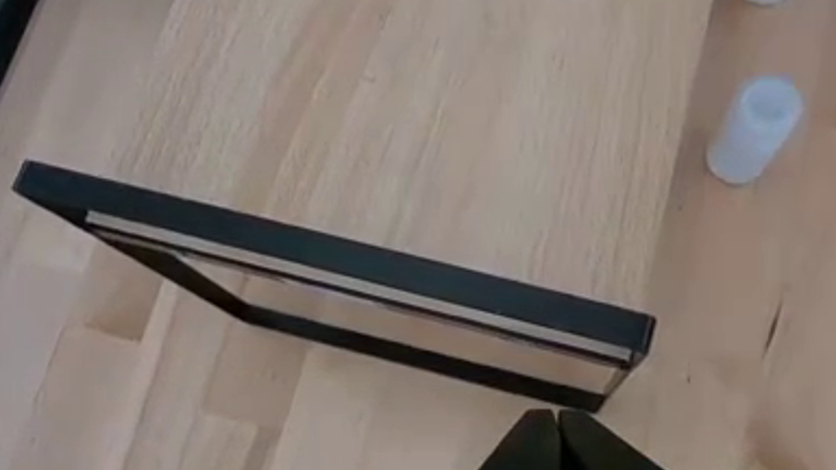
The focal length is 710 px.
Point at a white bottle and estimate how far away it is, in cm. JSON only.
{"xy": [765, 114], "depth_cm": 33.4}
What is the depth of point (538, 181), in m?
0.24
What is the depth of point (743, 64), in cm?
40.6
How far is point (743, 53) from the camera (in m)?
0.41
